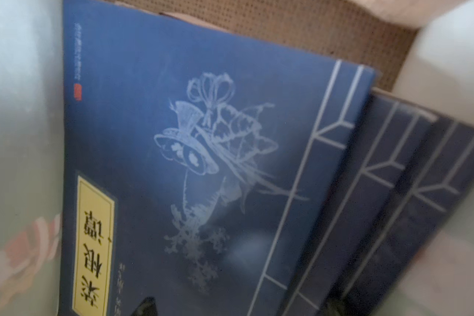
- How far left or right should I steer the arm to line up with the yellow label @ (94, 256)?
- 87 millimetres left
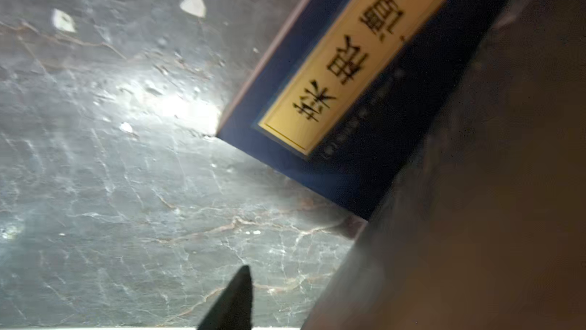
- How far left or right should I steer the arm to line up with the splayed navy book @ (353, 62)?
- 18 millimetres right
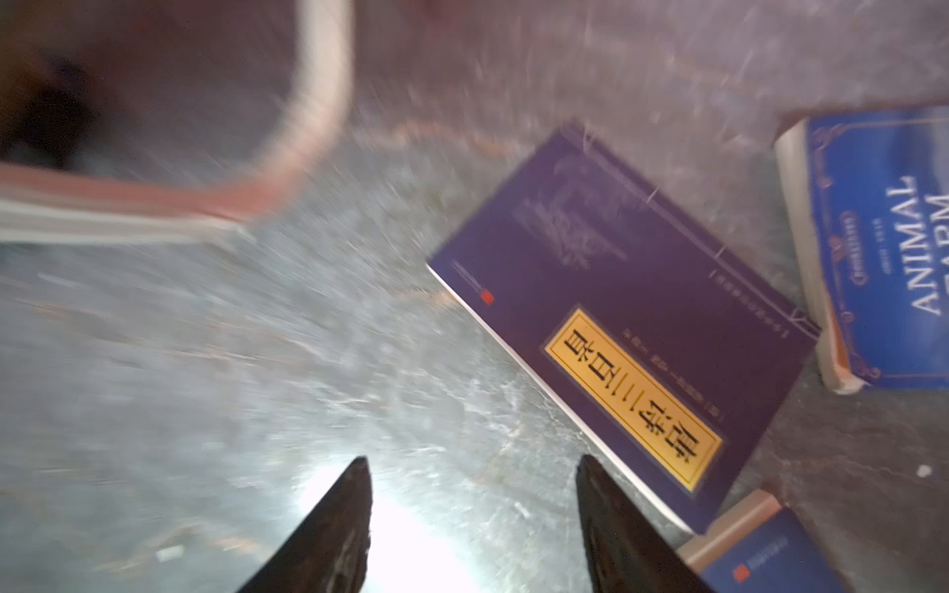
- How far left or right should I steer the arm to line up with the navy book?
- 82 millimetres right
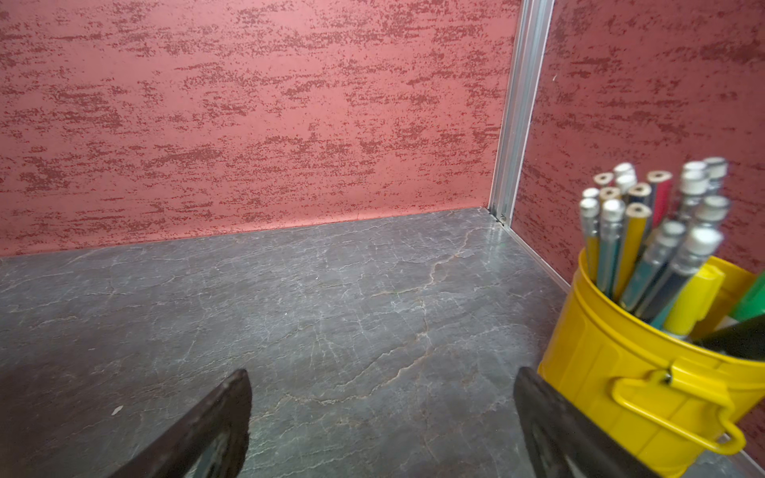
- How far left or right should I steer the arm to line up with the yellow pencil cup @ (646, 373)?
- 129 millimetres right
